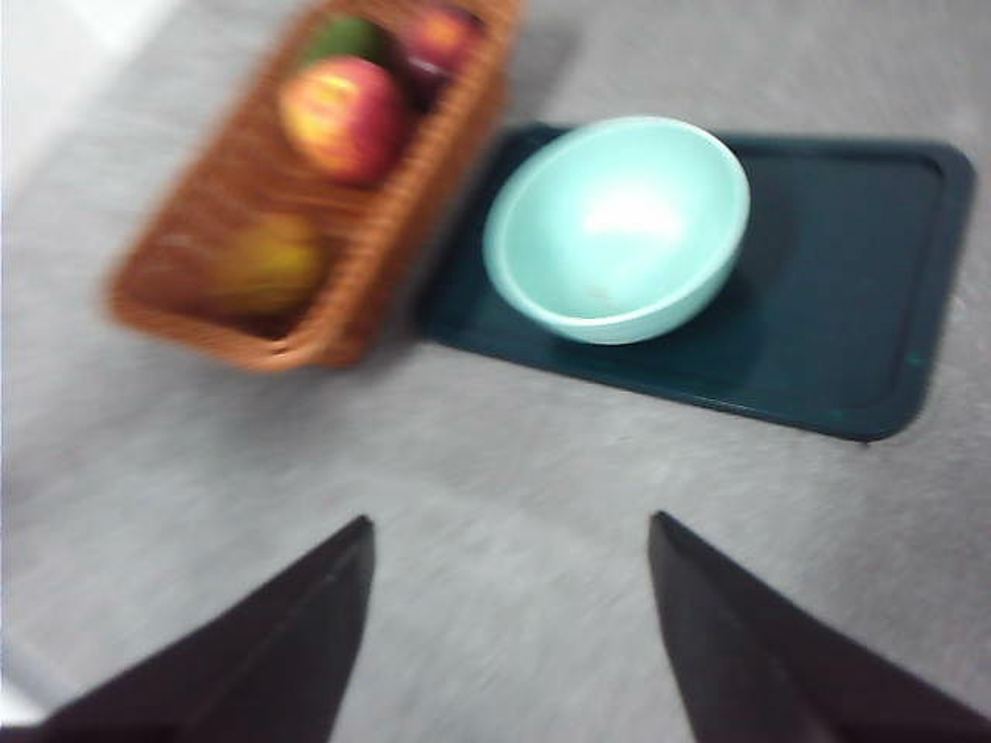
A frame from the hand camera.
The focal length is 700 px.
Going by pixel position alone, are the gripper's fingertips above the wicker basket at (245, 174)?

No.

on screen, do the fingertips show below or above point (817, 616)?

The fingertips appear above point (817, 616) in the 2D image.

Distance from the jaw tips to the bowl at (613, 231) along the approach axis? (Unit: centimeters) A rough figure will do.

Roughly 29 cm ahead of the tips.

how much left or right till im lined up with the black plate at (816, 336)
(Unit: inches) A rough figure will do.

Roughly 6 in right for the black plate at (816, 336).

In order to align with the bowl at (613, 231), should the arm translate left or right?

I'm going with right.

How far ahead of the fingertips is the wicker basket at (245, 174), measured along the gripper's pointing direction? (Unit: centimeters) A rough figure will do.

Estimated 41 cm.

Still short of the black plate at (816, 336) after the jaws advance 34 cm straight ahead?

no

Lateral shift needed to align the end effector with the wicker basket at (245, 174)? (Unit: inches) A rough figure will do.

Roughly 7 in left.

